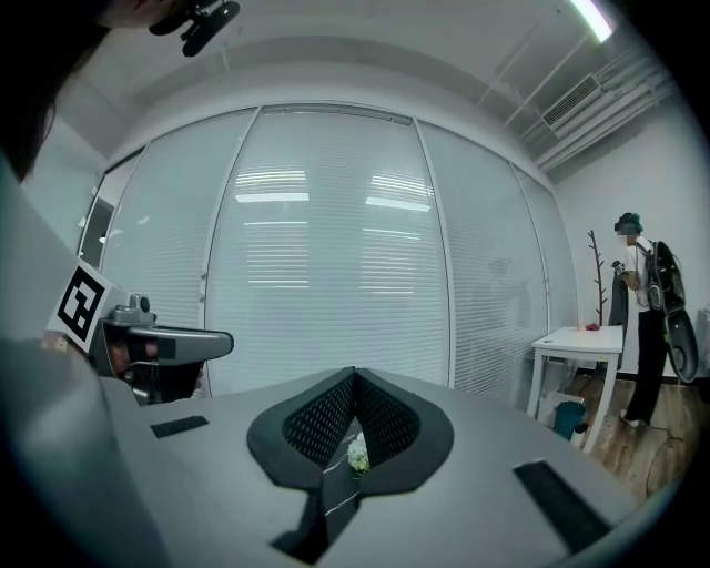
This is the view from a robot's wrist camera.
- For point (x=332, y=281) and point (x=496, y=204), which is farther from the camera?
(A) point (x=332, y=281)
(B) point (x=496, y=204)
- (B)
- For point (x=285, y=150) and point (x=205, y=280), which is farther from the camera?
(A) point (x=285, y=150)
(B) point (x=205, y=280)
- (A)
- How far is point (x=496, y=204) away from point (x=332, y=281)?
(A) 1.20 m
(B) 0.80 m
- (A)
